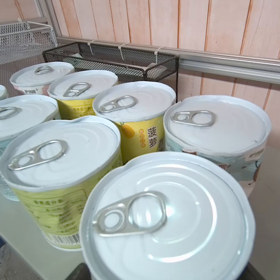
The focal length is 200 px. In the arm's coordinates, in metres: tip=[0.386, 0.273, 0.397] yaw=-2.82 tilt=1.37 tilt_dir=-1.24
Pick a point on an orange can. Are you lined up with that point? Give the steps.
Orange can: pixel (165, 232)
Where the gripper would land if lowered vertically: (156, 272)
Offset right in the picture ≈ 0.005 m
Offset up in the picture ≈ 0.003 m
Picture right, in the arm's axes = (cos(yaw), sin(yaw)) = (cos(-2.82), sin(-2.82)) = (-0.949, -0.316)
Picture up, in the arm's axes = (-sin(yaw), cos(yaw)) = (0.316, -0.949)
Move = offset right × picture right + offset up × picture up = 0.005 × (-0.949, -0.316) + 0.003 × (0.316, -0.949) = (-0.004, -0.004) m
Target = tip + move = (0.386, 0.273) + (-0.004, -0.004) = (0.382, 0.269) m
Distance to move = √((-0.004)² + (-0.004)²) = 0.006 m
Lined up (within 0.02 m)? 0.006 < 0.02, so yes
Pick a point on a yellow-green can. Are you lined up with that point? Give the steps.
Yellow-green can: pixel (62, 178)
Where the gripper would land if lowered vertically: (156, 272)
Offset right in the picture ≈ -0.051 m
Offset up in the picture ≈ 0.037 m
Picture right, in the arm's axes = (cos(yaw), sin(yaw)) = (cos(-2.82), sin(-2.82)) = (-0.949, -0.316)
Picture up, in the arm's axes = (-sin(yaw), cos(yaw)) = (0.316, -0.949)
Move = offset right × picture right + offset up × picture up = -0.051 × (-0.949, -0.316) + 0.037 × (0.316, -0.949) = (0.060, -0.019) m
Target = tip + move = (0.386, 0.273) + (0.060, -0.019) = (0.446, 0.254) m
Distance to move = √(0.060² + (-0.019)²) = 0.063 m
Lined up (within 0.02 m)? 0.063 ≥ 0.02, so no
